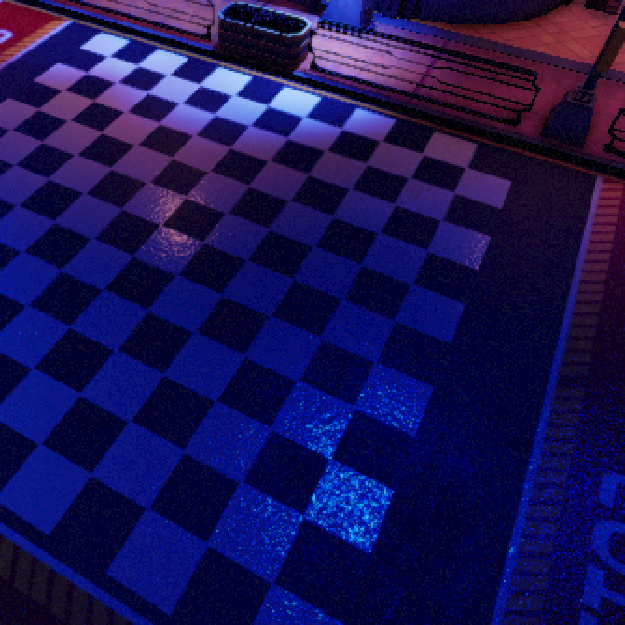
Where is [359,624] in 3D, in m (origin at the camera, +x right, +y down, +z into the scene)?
(0.47, 3.61, 7.34)

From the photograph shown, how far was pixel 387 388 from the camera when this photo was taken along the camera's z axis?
9.38m

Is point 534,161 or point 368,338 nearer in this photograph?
point 368,338

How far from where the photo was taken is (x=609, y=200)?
12.8 metres

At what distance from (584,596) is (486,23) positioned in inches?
556

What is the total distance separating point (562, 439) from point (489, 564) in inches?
88.7

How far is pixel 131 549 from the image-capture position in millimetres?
7382

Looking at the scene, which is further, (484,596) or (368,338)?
(368,338)

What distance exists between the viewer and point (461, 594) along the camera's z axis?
25.4ft

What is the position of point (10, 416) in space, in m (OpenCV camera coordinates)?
(-4.41, 1.52, 8.15)

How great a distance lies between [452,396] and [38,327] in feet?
21.5

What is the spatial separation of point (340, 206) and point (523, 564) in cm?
669

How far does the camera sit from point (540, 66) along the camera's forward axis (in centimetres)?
1548

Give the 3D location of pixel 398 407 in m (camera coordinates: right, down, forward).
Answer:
(1.18, 1.38, 9.21)

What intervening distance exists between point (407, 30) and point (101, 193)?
9.64 metres

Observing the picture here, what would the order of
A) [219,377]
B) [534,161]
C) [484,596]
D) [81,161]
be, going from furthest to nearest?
[534,161], [81,161], [219,377], [484,596]

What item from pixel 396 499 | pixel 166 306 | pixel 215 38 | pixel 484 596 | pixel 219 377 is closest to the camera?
pixel 484 596

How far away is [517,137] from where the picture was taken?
13.5 m

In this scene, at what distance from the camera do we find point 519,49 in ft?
52.1

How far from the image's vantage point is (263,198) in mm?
11683

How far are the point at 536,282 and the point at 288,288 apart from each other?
4309mm

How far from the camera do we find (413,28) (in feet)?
52.9

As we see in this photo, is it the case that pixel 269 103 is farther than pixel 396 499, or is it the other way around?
pixel 269 103
